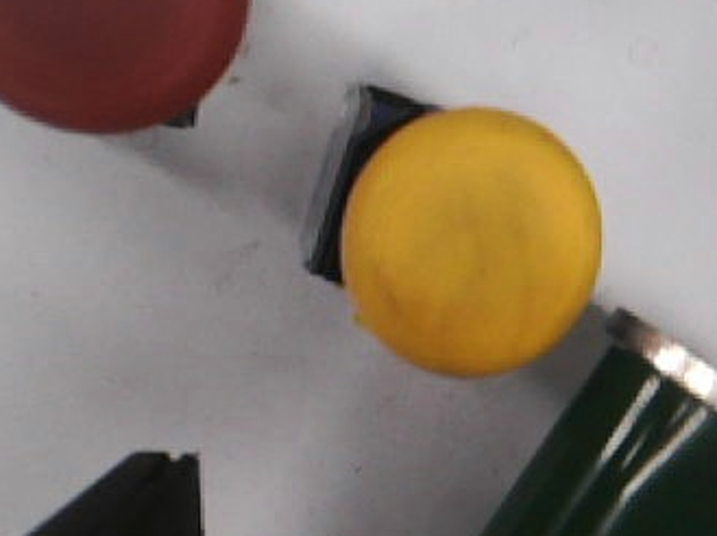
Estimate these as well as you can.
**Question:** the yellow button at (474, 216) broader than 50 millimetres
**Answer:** No

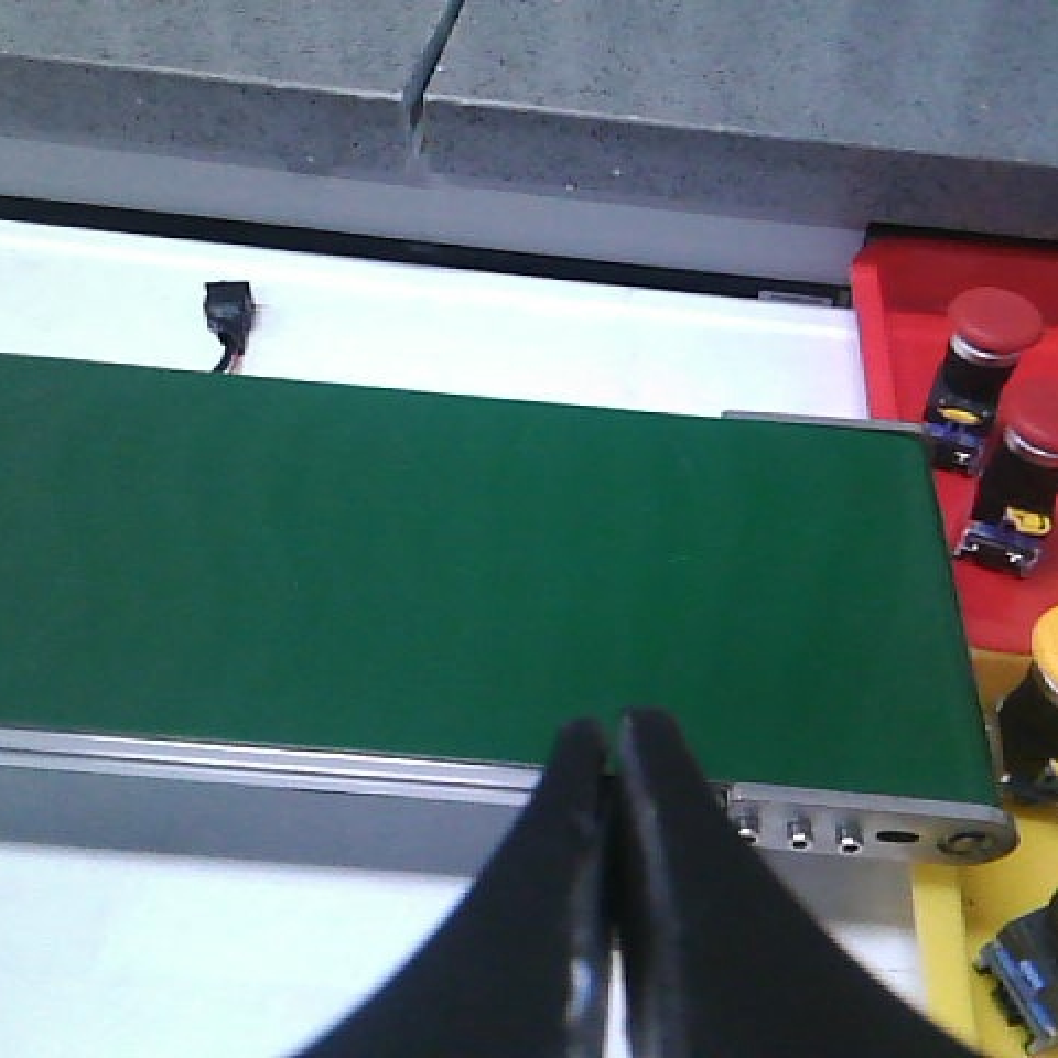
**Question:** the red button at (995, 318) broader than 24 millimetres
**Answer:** Yes

